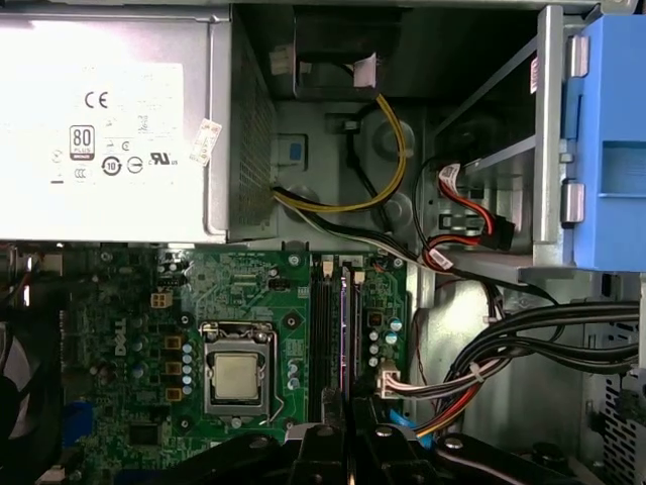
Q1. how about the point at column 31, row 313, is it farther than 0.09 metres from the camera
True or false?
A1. True

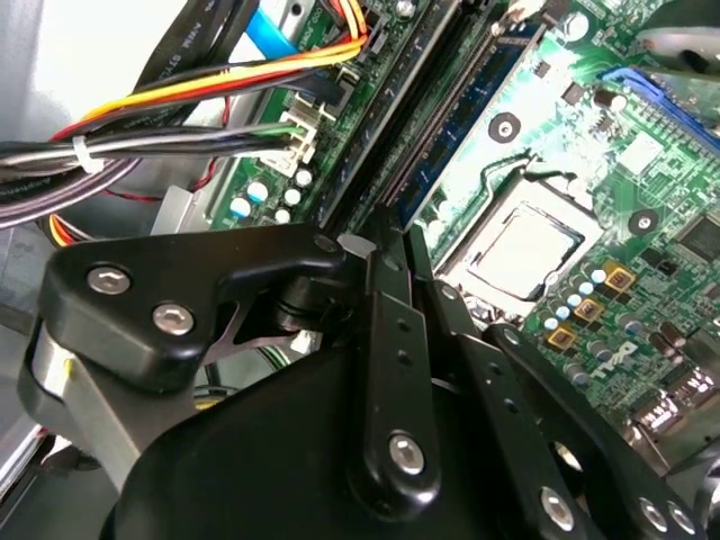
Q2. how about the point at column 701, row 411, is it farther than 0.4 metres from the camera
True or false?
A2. False

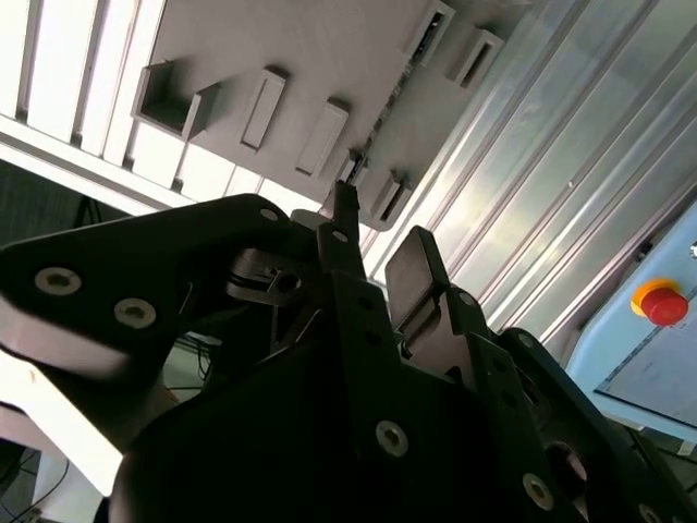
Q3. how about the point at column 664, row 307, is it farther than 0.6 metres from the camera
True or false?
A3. False

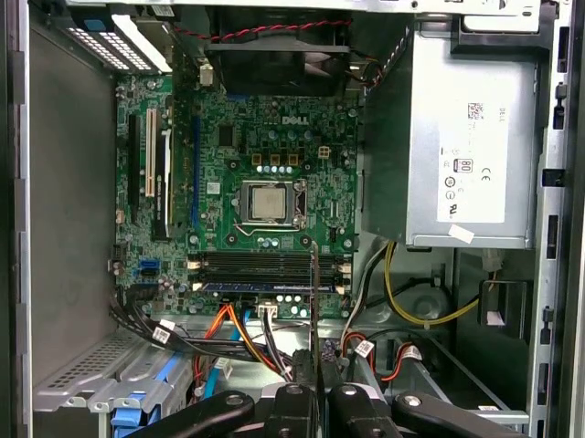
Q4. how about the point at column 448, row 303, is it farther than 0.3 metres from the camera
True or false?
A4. True

